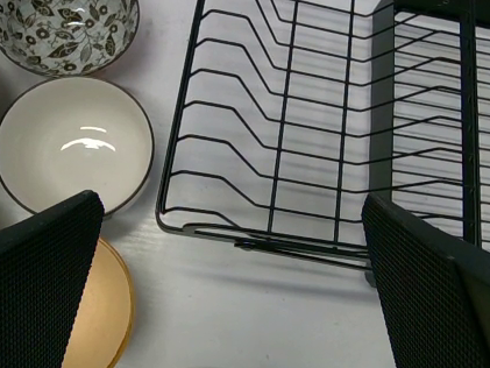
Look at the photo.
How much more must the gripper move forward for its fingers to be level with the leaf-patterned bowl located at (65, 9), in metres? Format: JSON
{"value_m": 0.280}
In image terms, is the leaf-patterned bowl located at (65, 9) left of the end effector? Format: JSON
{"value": true}
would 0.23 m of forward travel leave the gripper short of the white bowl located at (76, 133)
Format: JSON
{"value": false}
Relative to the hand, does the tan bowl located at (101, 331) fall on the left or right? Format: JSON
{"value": "left"}
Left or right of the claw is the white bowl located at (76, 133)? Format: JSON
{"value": "left"}
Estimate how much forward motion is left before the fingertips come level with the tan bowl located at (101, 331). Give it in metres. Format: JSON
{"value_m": 0.026}
